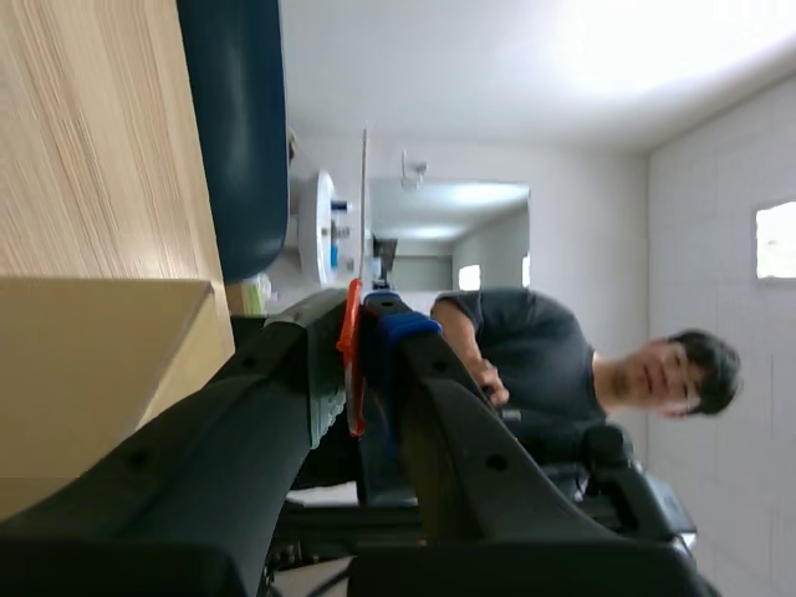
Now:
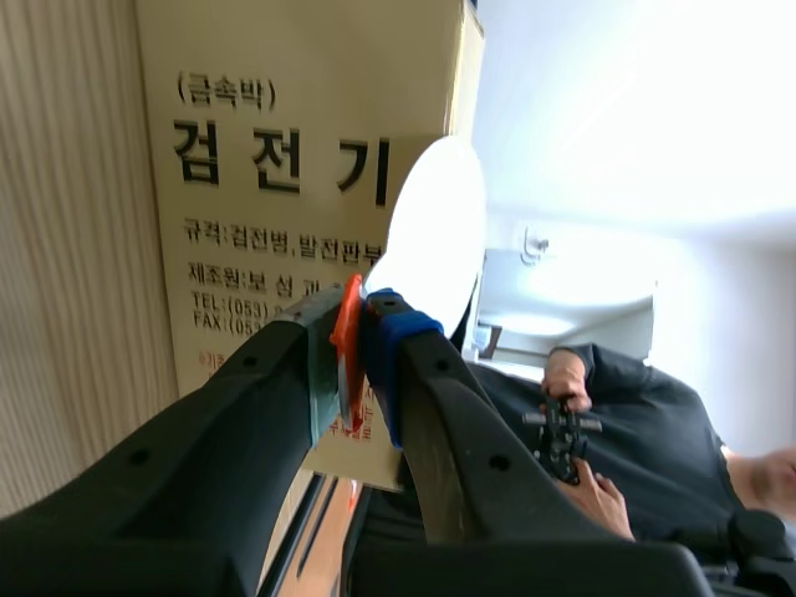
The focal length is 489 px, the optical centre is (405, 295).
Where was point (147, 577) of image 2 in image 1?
on the gripper
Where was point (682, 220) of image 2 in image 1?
[547, 130]
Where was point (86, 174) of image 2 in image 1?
out of view
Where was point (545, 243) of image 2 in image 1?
[423, 165]
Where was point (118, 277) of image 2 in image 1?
out of view
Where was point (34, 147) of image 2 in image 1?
out of view
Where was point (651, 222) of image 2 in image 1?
[519, 133]
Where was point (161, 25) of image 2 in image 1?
out of view
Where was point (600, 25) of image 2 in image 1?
out of view
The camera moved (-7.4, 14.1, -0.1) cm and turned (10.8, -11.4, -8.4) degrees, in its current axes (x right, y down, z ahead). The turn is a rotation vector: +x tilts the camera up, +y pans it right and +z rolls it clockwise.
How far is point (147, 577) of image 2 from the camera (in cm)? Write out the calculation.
In image 1: it moves with the camera, so can't triangulate
Depth ≈ 3.9 cm
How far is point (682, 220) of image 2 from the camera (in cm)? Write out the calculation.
In image 1: (547, 130)
Lens distortion: small
Without the rotation = (547, 130) rotated by (-10.8, 11.4, 8.4) degrees = (669, 248)
Shift in y = 248 - 220 = 28 px
Pixels from centre = 248 - 295 = -47 px
Depth = (focal length * move down - pixels from centre * move ahead) / shift = (489 * 14.1 - (-47) * (-0.1)) / 28 = (6894.9 - 4.7) / 28 = 6890.2 / 28 = 246.1 cm
